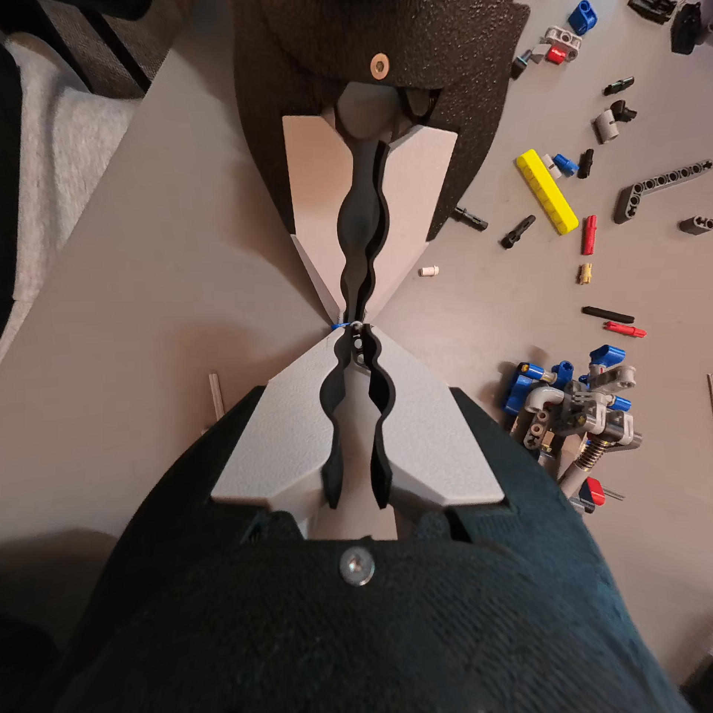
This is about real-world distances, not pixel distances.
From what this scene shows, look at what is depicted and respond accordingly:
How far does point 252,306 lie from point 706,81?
32.5 centimetres

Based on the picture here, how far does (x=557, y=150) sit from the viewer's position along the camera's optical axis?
18.9 cm

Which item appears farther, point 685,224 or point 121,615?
point 685,224

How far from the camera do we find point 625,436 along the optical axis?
12.9 centimetres

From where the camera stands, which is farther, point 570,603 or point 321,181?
point 321,181

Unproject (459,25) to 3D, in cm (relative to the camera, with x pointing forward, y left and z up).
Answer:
(8.9, -3.1, 9.8)

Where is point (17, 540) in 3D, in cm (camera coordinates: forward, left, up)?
(16.8, 19.1, -10.4)

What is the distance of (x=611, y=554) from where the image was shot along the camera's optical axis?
189 millimetres

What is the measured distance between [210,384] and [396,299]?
0.122 m

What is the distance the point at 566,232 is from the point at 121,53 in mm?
954

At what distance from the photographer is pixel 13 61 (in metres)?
0.218

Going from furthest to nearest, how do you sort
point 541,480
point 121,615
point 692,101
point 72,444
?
1. point 692,101
2. point 72,444
3. point 541,480
4. point 121,615

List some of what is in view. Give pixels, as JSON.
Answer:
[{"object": "grey holed beam", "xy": [358, 347]}]

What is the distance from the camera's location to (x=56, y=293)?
17.1 cm

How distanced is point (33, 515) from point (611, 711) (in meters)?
0.256

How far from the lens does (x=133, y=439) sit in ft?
0.568

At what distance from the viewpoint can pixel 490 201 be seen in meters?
0.186

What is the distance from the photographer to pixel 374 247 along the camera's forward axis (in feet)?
0.462
